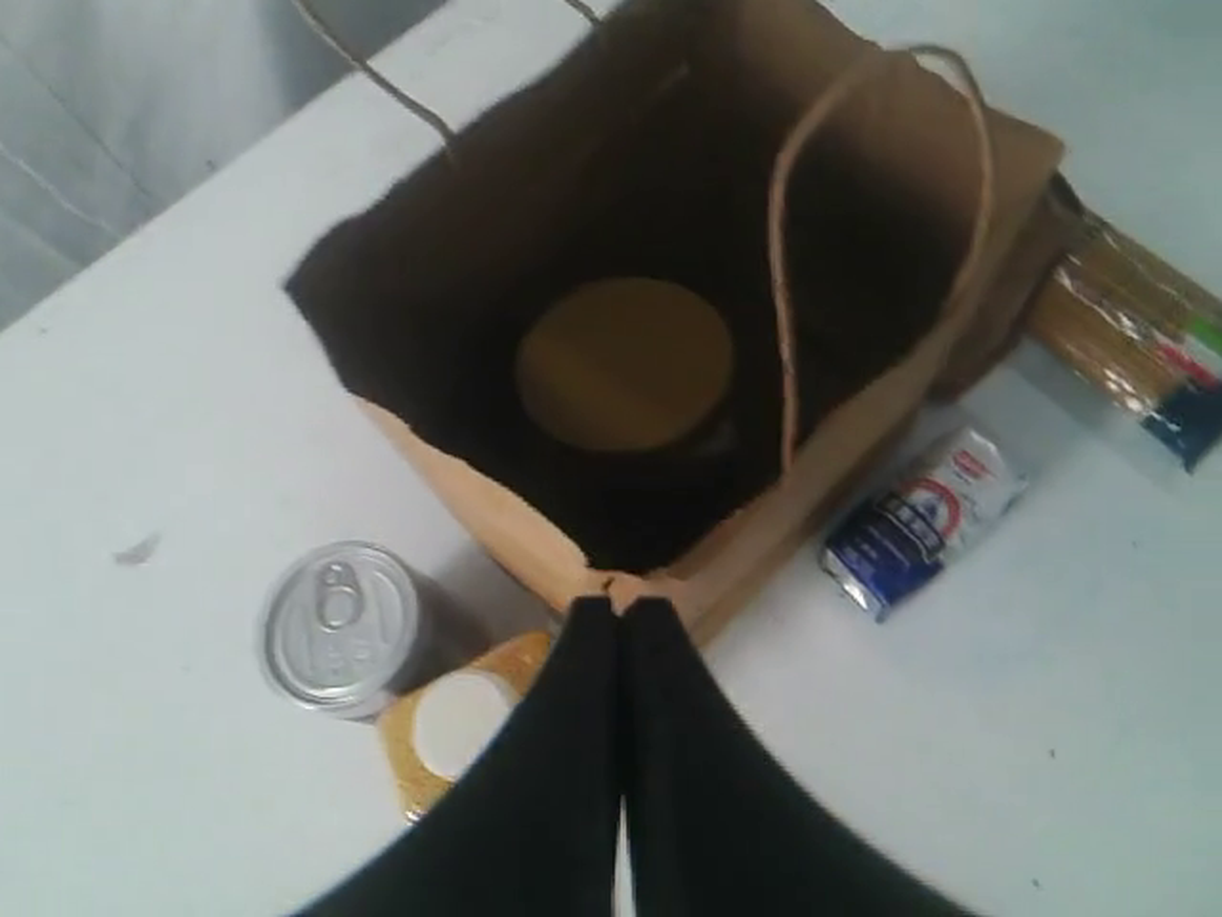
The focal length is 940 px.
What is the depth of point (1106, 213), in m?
0.57
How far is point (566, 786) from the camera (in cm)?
7.6
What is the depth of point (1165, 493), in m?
0.51
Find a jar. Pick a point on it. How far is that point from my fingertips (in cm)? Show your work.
Where the fingertips would meet: pixel (621, 667), depth ≈ 12.0 cm
Jar: pixel (625, 363), depth ≈ 39.4 cm
Forward = object depth − fingertip depth = 39.4 − 12.0 = 27.4 cm
Right of the fingertips ≈ 0.5 cm
Down from the fingertips ≈ -5.4 cm
Straight-line distance = √(forward² + right² + down²) = √(27.4² + 0.5² + (-5.4)²) = 27.9 cm
